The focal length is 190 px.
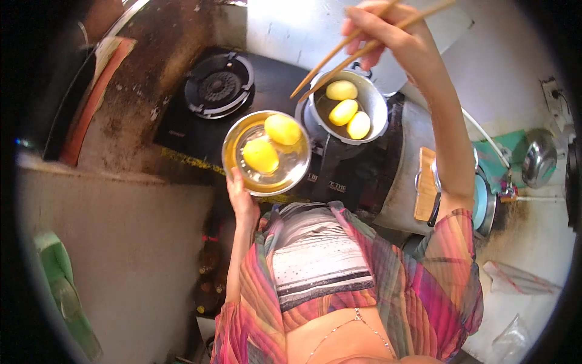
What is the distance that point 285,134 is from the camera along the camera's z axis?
0.388 meters

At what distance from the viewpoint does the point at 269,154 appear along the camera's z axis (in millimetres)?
374

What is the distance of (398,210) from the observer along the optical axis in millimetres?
584

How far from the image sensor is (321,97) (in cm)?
50.5

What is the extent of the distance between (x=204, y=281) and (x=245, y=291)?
1.081 meters

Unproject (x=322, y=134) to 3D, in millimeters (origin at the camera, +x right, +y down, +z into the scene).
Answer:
(69, -147, 528)

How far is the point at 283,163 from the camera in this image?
43.6cm

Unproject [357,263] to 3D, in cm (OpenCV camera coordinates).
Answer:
(7.5, 10.0, 21.4)

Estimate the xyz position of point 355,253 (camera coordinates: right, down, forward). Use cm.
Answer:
(7.5, 9.0, 22.5)

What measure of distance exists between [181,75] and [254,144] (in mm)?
523

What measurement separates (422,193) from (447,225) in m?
0.461

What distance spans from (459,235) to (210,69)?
2.734 feet

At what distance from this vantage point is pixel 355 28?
0.434 ft

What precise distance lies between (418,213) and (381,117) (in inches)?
14.98

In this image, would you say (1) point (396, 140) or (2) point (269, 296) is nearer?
(2) point (269, 296)

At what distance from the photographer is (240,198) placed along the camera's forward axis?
0.350 metres

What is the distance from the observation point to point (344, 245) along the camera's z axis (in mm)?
242

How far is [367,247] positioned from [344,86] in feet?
1.405

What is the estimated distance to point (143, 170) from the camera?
54.0 cm
